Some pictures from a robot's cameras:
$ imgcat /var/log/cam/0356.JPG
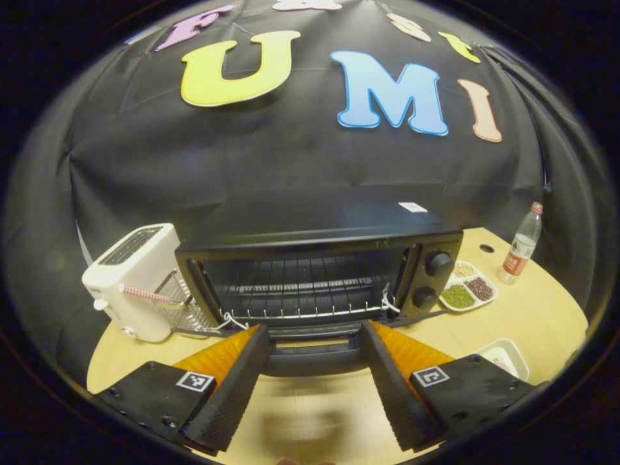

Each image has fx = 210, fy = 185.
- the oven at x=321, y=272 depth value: 36.9 centimeters
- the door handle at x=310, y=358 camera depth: 12.8 centimeters
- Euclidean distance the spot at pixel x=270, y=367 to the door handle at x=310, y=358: 3.2 centimeters
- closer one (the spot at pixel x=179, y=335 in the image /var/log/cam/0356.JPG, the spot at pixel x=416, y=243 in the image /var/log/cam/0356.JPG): the spot at pixel x=416, y=243 in the image /var/log/cam/0356.JPG
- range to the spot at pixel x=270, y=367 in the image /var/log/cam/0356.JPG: 12.4 centimeters
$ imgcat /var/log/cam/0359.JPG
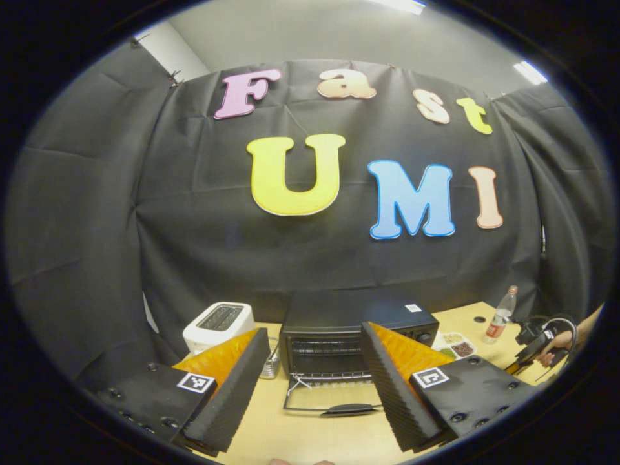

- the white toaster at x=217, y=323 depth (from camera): 43.4 centimeters
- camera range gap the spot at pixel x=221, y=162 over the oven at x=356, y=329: 31.0 centimeters
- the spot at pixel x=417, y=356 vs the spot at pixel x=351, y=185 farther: the spot at pixel x=351, y=185
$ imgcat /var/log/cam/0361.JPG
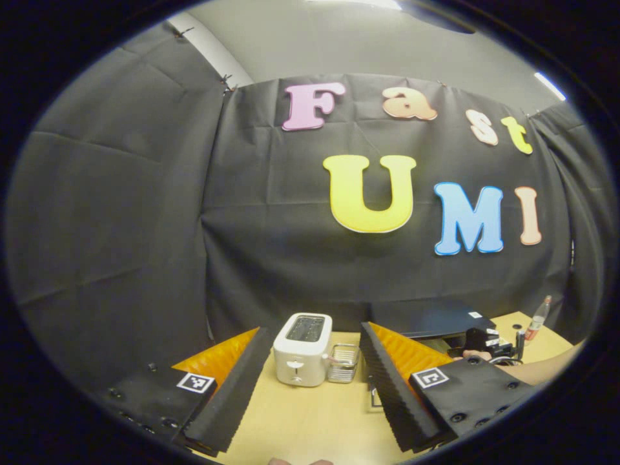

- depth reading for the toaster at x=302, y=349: 40.3 centimeters
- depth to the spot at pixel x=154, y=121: 43.6 centimeters
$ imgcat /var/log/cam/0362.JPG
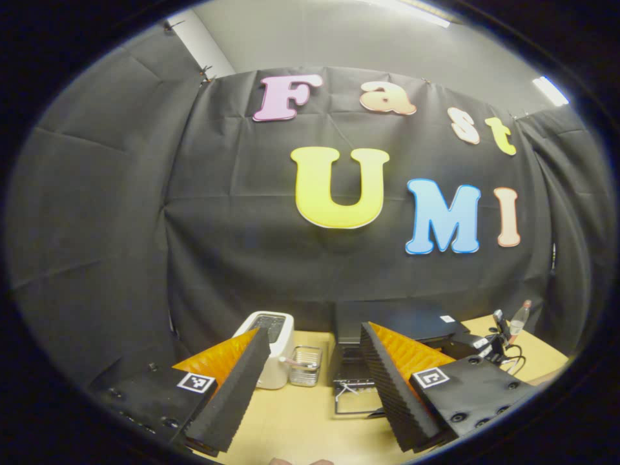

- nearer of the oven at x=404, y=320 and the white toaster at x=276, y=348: the white toaster
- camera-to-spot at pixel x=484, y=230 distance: 64.6 centimeters
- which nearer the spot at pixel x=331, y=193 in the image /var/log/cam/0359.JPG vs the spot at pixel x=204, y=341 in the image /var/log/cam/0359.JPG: the spot at pixel x=204, y=341 in the image /var/log/cam/0359.JPG
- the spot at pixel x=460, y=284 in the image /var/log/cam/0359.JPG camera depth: 67.6 centimeters
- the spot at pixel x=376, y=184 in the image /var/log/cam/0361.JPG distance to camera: 72.5 centimeters
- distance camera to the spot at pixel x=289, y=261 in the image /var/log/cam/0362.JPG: 70.0 centimeters
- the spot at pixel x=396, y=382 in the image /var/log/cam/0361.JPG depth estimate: 6.5 centimeters
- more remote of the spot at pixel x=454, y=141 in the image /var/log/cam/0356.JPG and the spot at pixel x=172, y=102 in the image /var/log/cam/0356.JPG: the spot at pixel x=454, y=141 in the image /var/log/cam/0356.JPG
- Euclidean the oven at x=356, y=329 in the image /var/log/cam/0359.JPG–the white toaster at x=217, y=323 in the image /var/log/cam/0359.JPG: 33.4 centimeters
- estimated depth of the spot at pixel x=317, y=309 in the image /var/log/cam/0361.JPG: 74.7 centimeters
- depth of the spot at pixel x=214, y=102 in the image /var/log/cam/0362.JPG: 69.7 centimeters
